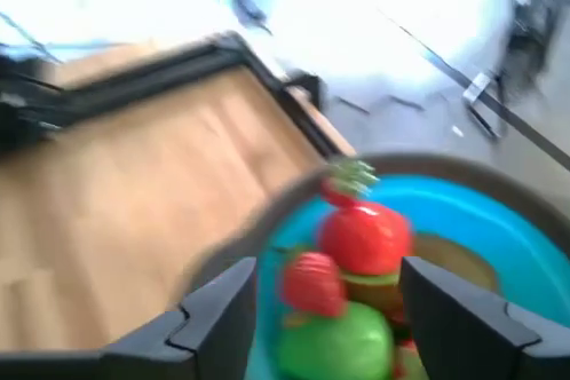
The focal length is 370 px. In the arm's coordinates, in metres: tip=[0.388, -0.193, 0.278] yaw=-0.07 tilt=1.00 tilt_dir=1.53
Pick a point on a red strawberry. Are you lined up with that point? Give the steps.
Red strawberry: pixel (314, 293)
Spot straight below the gripper: (331, 348)
Error right in the picture ≈ -0.008 m
Error up in the picture ≈ 0.023 m
Picture right, in the arm's axes = (cos(yaw), sin(yaw)) = (cos(-0.07), sin(-0.07)) = (0.998, -0.070)
Picture up, in the arm's axes = (-sin(yaw), cos(yaw)) = (0.070, 0.998)
Move = error right * picture right + error up * picture up = -0.008 * (0.998, -0.070) + 0.023 * (0.070, 0.998) = (-0.006, 0.024) m
New position = tip + move = (0.388, -0.193) + (-0.006, 0.024) = (0.382, -0.169) m
Length of the move = sqrt((-0.006)^2 + 0.024^2) = 0.025 m
Lined up (within 0.02 m)? 0.025 >= 0.02, so no
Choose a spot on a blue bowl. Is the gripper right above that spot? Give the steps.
Blue bowl: pixel (449, 211)
Spot straight below the gripper: (331, 348)
Error right in the picture ≈ 0.081 m
Error up in the picture ≈ 0.090 m
Picture right, in the arm's axes = (cos(yaw), sin(yaw)) = (cos(-0.07), sin(-0.07)) = (0.998, -0.070)
Picture up, in the arm's axes = (-sin(yaw), cos(yaw)) = (0.070, 0.998)
Move = error right * picture right + error up * picture up = 0.081 * (0.998, -0.070) + 0.090 * (0.070, 0.998) = (0.087, 0.084) m
New position = tip + move = (0.388, -0.193) + (0.087, 0.084) = (0.475, -0.109) m
Length of the move = sqrt(0.087^2 + 0.084^2) = 0.121 m
Lined up (within 0.02 m)? 0.121 >= 0.02, so no
